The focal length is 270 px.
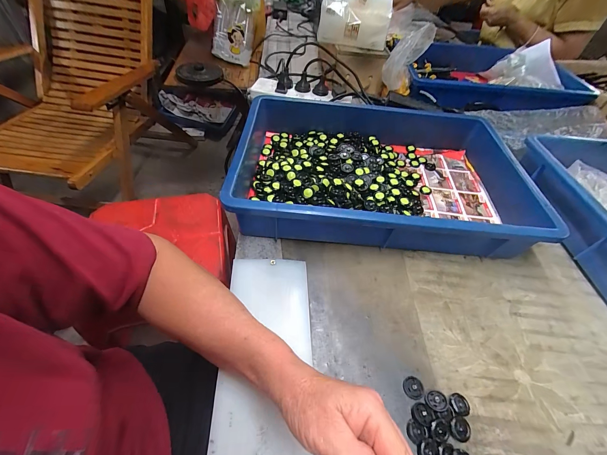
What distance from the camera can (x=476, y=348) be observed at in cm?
31.3

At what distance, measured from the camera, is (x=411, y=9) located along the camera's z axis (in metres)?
0.995

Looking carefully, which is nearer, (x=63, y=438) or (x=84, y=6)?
(x=63, y=438)

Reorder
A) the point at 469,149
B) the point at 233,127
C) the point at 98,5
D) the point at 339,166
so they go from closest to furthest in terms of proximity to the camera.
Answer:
the point at 339,166 < the point at 469,149 < the point at 98,5 < the point at 233,127

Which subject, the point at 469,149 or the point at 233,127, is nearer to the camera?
the point at 469,149

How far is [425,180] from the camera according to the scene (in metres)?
0.486

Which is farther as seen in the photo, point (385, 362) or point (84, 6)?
point (84, 6)

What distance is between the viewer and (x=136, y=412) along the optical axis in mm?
272

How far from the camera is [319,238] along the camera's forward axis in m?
0.381

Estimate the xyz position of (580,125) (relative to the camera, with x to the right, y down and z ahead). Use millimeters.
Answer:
(514, -189, 510)

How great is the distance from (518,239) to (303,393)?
31.9 centimetres

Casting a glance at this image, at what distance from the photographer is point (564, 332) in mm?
332

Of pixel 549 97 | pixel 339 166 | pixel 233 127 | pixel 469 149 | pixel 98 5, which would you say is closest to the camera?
pixel 339 166

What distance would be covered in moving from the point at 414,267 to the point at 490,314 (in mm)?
103

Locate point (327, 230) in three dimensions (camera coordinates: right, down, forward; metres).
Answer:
(0.031, 0.004, 0.355)

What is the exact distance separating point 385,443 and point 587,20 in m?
1.171

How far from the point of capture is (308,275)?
0.355m

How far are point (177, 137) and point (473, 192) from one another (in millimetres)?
1332

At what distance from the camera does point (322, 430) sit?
0.181 m

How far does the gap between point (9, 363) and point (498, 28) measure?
1320 millimetres

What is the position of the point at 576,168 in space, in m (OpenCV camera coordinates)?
(0.454, -0.098, 0.456)

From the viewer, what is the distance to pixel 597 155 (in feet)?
1.554

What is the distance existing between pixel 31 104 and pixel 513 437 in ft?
5.108
